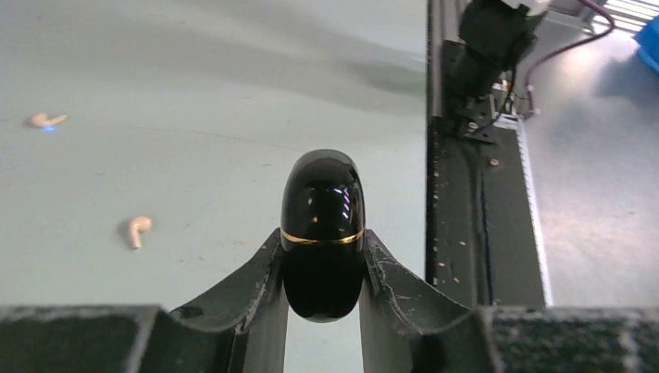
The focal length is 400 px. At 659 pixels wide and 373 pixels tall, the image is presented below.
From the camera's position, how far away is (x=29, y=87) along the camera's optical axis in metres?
0.45

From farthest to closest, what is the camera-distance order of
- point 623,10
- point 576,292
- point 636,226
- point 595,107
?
point 623,10, point 595,107, point 636,226, point 576,292

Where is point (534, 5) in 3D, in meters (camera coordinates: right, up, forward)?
(0.217, 0.192, 0.418)

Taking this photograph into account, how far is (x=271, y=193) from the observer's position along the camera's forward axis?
0.43 metres

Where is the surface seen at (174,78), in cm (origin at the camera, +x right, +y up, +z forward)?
(-19.3, 13.5, 49.6)

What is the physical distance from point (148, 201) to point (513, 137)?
456 millimetres

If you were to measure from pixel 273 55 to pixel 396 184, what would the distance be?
0.825ft

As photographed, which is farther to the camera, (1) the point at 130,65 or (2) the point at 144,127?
(1) the point at 130,65

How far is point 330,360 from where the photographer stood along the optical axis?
34.5cm

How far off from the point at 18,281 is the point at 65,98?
217 mm

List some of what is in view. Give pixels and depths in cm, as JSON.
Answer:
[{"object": "closed black case", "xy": [323, 192], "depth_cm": 10.1}]

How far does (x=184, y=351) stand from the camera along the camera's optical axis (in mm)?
45

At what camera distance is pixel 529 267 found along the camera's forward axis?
1.393 feet

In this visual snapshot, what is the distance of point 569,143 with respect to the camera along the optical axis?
54.7 centimetres

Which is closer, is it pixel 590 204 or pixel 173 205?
pixel 173 205

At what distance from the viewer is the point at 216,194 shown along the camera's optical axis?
41.5 cm

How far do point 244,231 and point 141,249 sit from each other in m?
0.10

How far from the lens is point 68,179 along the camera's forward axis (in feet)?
1.30
